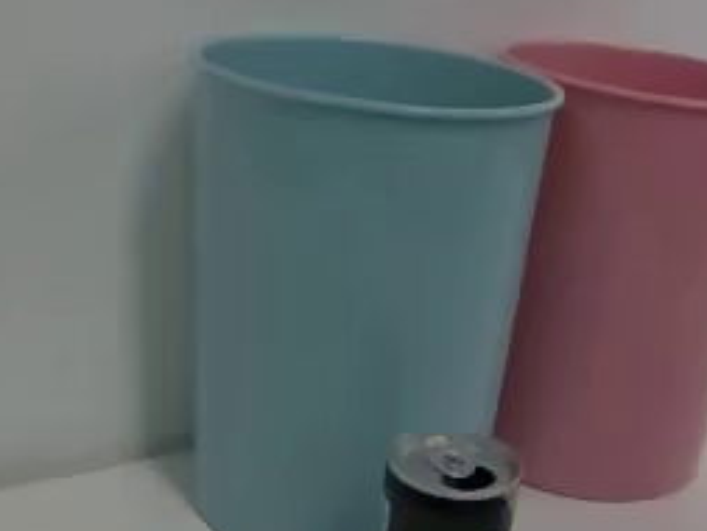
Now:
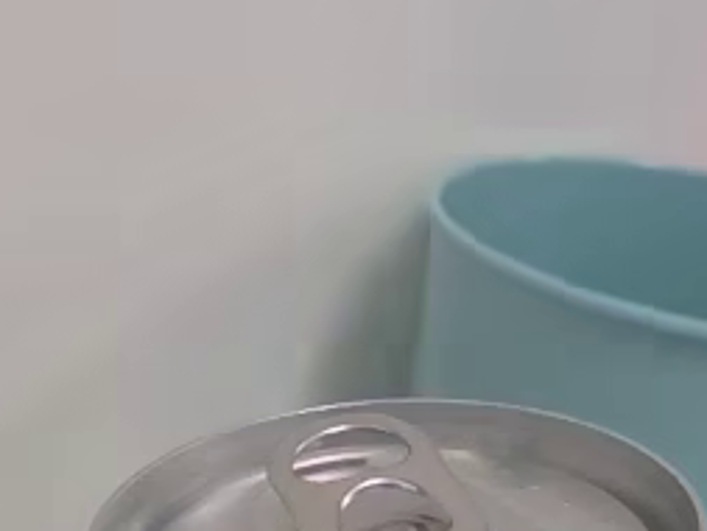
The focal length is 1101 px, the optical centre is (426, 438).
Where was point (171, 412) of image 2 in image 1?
[35, 211]
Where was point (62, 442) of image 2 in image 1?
out of view
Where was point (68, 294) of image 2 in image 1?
out of view
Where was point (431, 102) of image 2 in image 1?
out of view
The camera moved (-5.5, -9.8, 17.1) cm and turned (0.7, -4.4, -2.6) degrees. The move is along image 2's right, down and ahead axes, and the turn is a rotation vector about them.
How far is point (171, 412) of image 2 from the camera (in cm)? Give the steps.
Match in image 1: (35, 211)
Lens distortion: small
With the camera's turn undone = (35, 211) rotated by (-0.7, 4.4, 2.6) degrees = (139, 215)
Parallax in y = 215 - 412 = -197 px
Pixels from centre = 215 - 438 = -223 px
Depth = (focal length * move down - pixels from centre * move ahead) / parallax = (1101 * (-9.8) - (-223) * 17.1) / (-197) = (-10789.8 - (-3813.3)) / (-197) = -6976.5 / (-197) = 35.4 cm
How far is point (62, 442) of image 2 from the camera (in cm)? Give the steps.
Match in image 1: out of view, so can't triangulate
Depth by eye: about 33.9 cm
